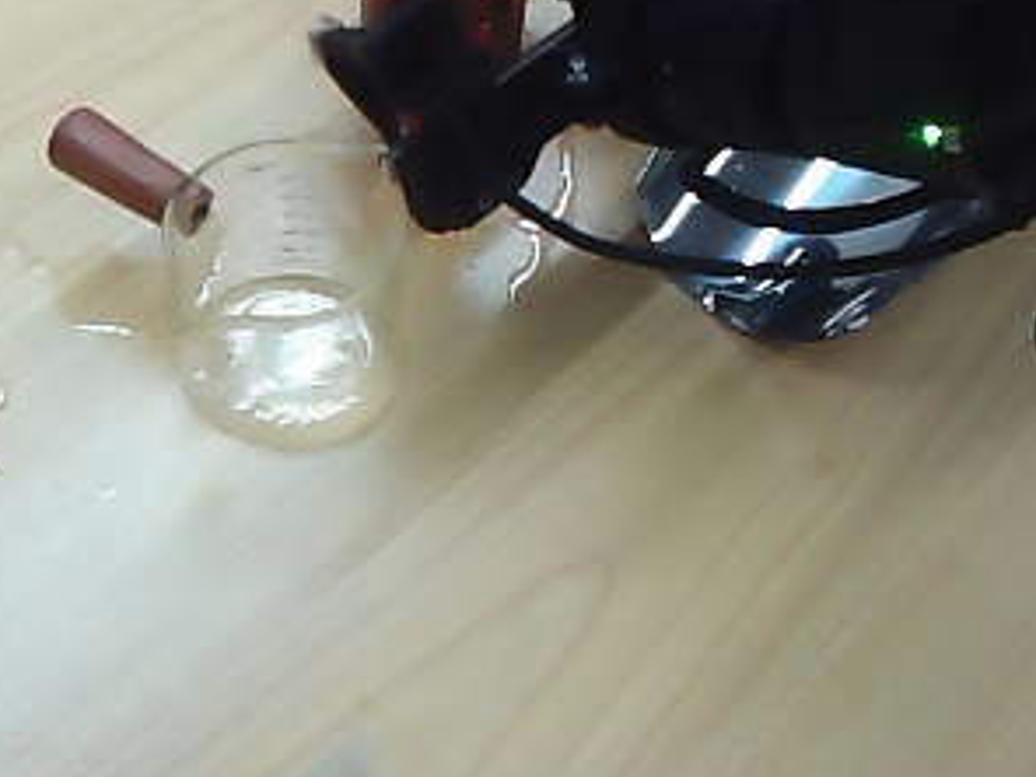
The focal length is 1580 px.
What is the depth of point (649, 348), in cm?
43.0
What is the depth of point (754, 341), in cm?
43.0
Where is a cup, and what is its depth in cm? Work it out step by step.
Pixel: (285, 246)
Edge pixels: (173, 294), (393, 294)
Apparent size = 393 − 173 = 220 px
Real size ≈ 6.1 cm
Depth = focal length × real size / apparent size = 1580 × 6.1 / 220 = 43.8 cm
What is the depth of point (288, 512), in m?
0.396
